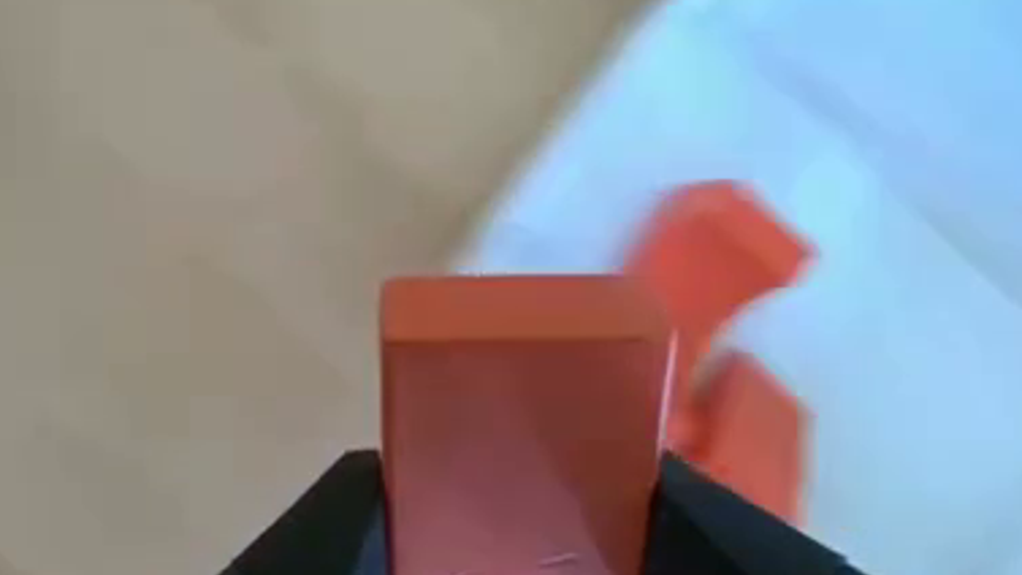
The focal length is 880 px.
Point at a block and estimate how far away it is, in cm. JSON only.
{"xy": [524, 353], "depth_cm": 8.3}
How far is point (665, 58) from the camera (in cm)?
22.5
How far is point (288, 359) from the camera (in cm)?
22.4
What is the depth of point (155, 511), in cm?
22.2
